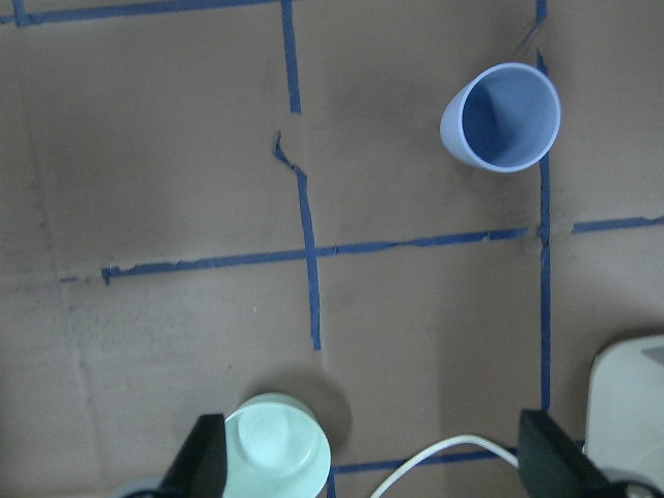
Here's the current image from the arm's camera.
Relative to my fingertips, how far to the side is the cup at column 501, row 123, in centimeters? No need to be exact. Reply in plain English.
Probably 14 cm right.
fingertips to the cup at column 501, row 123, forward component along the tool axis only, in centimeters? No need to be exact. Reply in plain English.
Estimated 30 cm.
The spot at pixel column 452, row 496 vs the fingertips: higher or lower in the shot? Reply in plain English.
The spot at pixel column 452, row 496 is lower in the shot.
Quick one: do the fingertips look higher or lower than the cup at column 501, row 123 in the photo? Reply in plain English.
In the photo, the fingertips appear lower than the cup at column 501, row 123.
